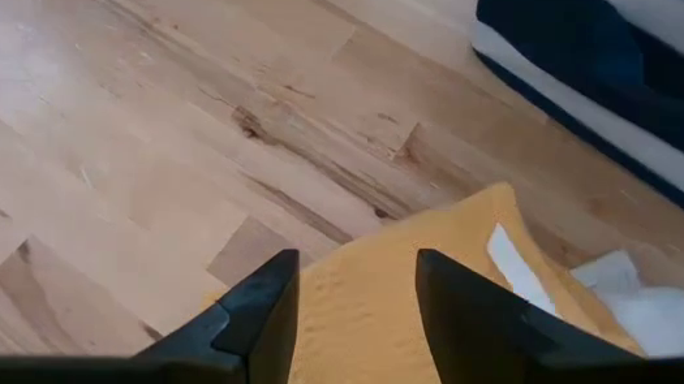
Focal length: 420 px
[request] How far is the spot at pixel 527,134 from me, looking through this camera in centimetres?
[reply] Maybe 31.9 centimeters.
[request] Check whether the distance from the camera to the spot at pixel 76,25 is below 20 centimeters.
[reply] Nope
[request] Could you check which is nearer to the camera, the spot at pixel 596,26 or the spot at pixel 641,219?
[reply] the spot at pixel 596,26
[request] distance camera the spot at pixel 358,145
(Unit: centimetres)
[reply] The spot at pixel 358,145 sits about 30.3 centimeters away.
